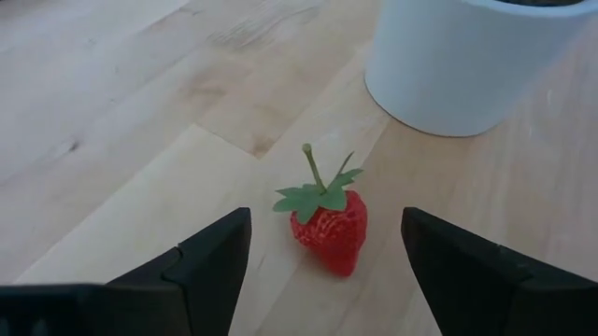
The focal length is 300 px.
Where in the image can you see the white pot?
(462, 57)

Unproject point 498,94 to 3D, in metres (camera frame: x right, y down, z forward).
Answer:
(0.102, -0.039, 0.155)

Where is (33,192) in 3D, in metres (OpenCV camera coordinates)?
(-0.130, 0.011, 0.144)

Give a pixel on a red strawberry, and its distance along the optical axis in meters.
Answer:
[329, 227], 0.114 meters

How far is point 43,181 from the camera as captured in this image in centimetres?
14.8

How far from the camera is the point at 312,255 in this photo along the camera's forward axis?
134mm

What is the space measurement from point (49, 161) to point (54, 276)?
0.212 ft

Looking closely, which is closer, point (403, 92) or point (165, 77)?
point (403, 92)

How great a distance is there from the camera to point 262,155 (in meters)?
0.164

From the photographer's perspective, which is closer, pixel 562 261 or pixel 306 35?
pixel 562 261

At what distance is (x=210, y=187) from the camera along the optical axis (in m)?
0.151

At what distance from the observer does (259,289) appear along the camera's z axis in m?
0.125

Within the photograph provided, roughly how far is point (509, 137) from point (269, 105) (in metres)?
0.146

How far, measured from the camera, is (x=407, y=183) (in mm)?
158

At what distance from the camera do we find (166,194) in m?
0.148

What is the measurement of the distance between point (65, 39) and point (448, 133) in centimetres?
26.4

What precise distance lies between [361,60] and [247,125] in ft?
0.326

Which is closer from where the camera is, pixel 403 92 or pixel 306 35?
pixel 403 92

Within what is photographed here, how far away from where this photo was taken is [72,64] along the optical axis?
19.7 cm
